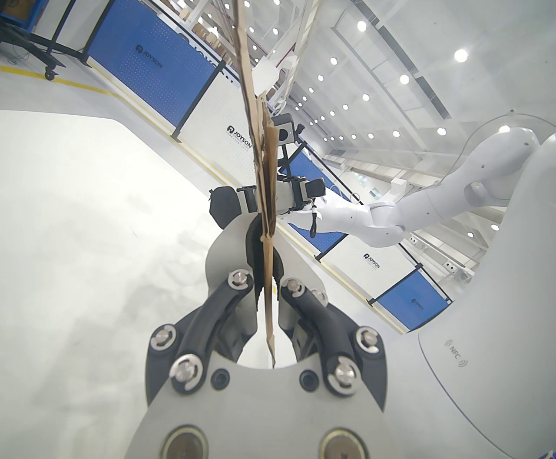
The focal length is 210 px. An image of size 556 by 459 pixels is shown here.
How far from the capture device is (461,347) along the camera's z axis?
0.250 m

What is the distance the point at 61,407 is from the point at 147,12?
12.444 ft

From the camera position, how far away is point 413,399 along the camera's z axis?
0.880 ft

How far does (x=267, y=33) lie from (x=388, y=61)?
132.82 inches

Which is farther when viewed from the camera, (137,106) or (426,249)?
(426,249)

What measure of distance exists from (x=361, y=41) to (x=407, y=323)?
564.3 centimetres

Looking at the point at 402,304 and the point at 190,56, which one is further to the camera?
the point at 402,304

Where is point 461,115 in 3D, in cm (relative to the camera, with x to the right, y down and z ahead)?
(382.6, -228.7, 375.3)

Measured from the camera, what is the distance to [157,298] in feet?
0.922

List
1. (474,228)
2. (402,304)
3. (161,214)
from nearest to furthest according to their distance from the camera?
1. (161,214)
2. (402,304)
3. (474,228)

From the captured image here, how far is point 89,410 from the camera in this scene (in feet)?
0.504

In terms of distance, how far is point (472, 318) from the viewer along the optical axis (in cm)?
25.9

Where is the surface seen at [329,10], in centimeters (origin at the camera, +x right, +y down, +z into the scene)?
(129.2, -448.5, 385.5)

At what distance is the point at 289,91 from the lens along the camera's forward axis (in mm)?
6166

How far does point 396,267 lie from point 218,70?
12.715ft

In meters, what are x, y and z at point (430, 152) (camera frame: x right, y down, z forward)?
(4.258, -2.074, 5.163)

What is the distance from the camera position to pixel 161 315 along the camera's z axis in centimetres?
26.9

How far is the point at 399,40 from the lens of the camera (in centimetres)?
339.7

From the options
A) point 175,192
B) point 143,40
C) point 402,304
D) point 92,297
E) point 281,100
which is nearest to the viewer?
point 92,297

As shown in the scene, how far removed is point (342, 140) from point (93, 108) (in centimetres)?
639.4

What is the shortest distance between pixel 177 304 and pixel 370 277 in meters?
3.780

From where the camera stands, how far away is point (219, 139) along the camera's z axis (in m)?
2.868

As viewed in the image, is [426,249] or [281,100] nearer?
[426,249]
